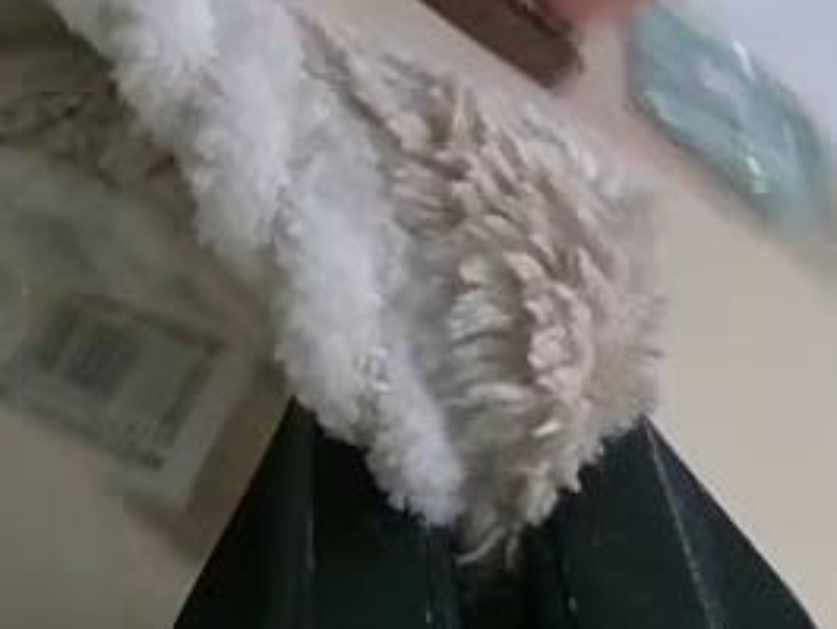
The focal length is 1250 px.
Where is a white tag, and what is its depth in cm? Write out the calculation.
Location: (146, 387)
Endpoints: (77, 434), (145, 313)
Apparent size = √((145 − 77)² + (434 − 313)²) = 139 px
True size ≈ 1.1 cm
Depth = focal length × true size ÷ apparent size = 1250 × 1.1 ÷ 139 = 9.9 cm
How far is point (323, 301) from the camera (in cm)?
6.9
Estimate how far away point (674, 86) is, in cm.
64.3
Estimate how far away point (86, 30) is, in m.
0.081
